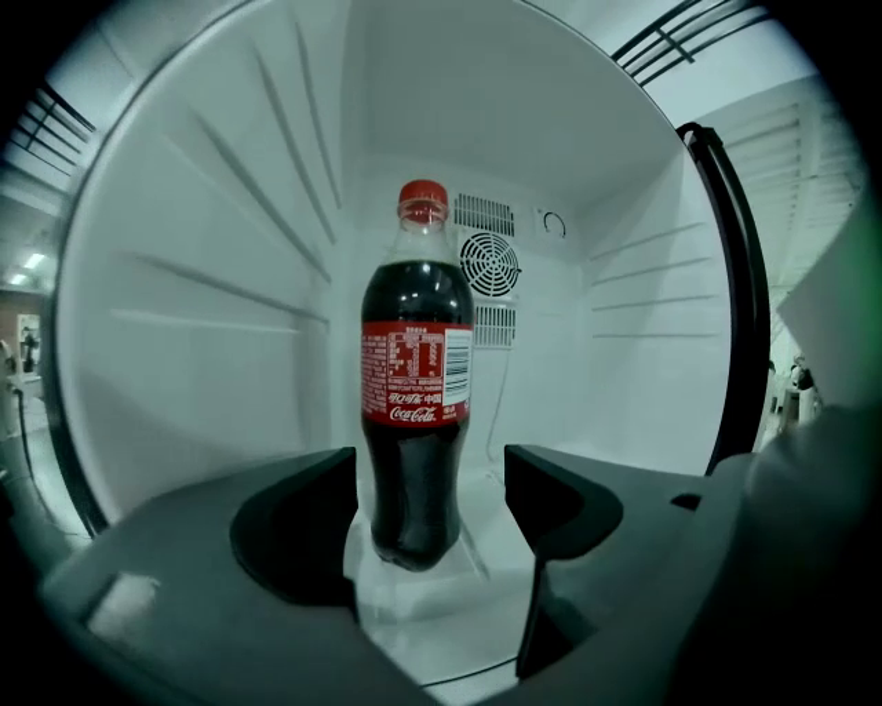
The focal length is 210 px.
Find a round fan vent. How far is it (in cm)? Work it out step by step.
Position in the image: (488, 261)
Edge pixels: (475, 234), (504, 294)
Span in the image = sqrt((504 - 475)**2 + (294 - 234)**2) = 67 px
Real span ~ 8.4 cm
Distance = focal length * real span / span in the image = 210 * 8.4 / 67 = 26.3 cm
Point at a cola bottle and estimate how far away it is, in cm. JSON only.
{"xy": [418, 309], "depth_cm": 9.3}
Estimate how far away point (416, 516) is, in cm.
9.4
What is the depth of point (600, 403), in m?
0.263
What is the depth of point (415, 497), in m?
0.093
